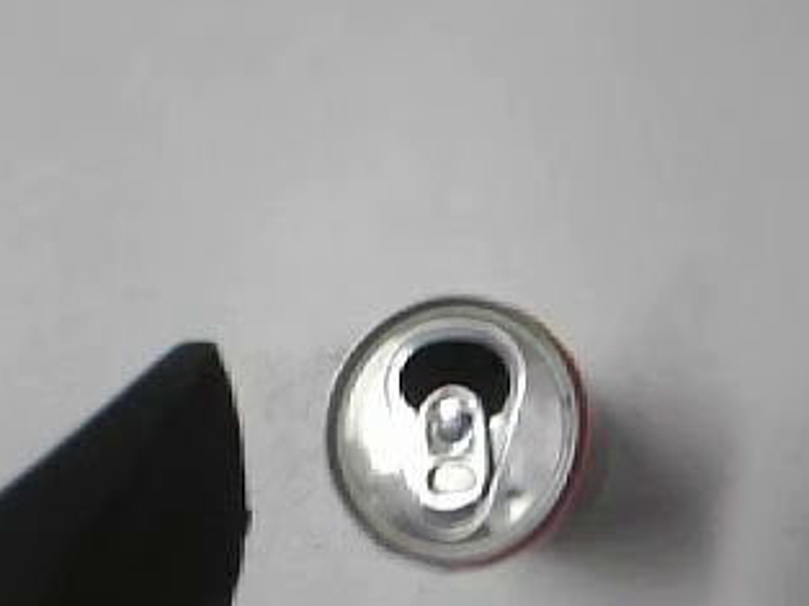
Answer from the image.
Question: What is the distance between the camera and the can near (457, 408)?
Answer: 10.2 inches

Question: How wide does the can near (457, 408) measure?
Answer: 2.1 inches

